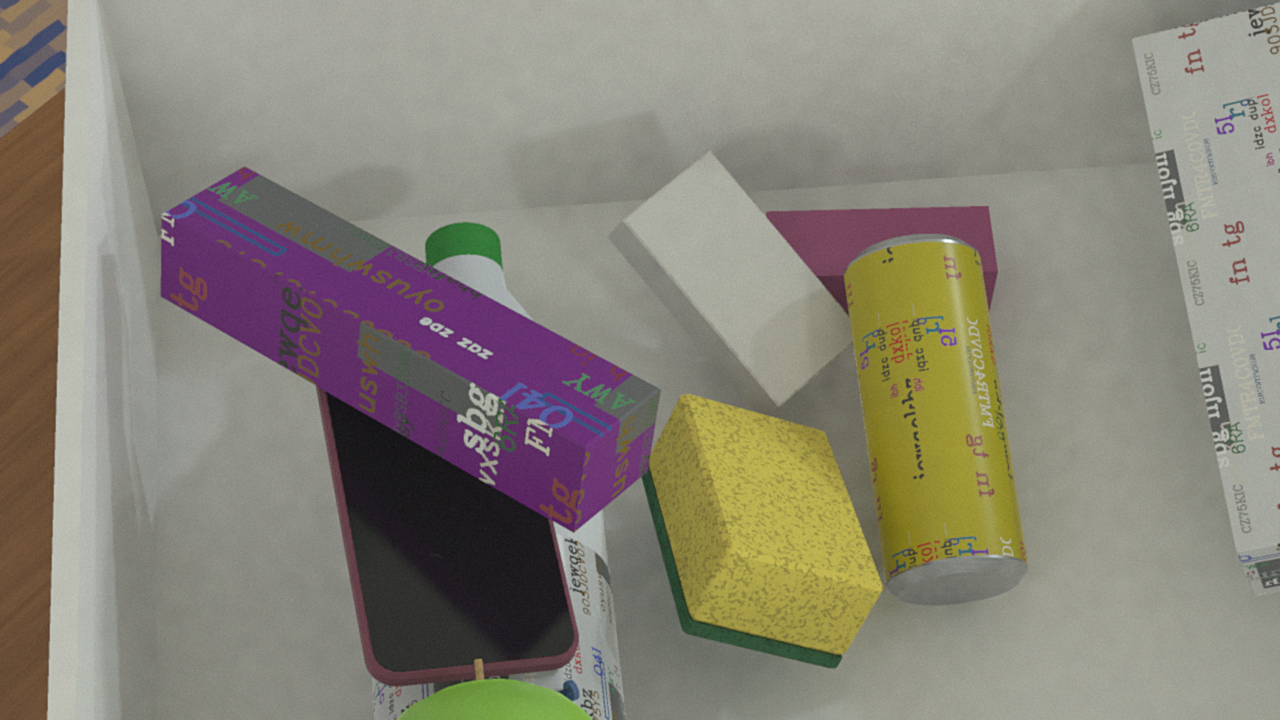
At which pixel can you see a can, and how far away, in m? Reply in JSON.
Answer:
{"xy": [934, 421], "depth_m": 0.957}

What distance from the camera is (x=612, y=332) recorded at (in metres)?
1.06

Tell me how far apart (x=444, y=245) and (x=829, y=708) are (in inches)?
9.16

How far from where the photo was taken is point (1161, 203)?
1098 millimetres

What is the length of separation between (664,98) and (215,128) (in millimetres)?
179

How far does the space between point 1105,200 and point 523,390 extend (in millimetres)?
352

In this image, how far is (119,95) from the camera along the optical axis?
99.3cm

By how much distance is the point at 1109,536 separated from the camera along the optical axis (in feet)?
3.31

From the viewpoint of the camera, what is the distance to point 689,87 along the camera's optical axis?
3.404 ft

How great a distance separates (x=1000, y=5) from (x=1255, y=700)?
0.28 m

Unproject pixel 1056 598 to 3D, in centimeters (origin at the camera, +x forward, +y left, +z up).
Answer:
(99.2, -15.9, -9.1)

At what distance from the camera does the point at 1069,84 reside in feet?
3.48

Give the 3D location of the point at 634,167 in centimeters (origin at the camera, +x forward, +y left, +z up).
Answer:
(107.7, 0.2, 8.0)

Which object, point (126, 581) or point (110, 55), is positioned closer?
point (126, 581)

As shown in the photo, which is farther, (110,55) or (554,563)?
(110,55)

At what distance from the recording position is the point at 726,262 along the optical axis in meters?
1.01

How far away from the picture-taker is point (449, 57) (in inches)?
39.68

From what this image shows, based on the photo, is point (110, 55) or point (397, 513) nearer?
point (397, 513)
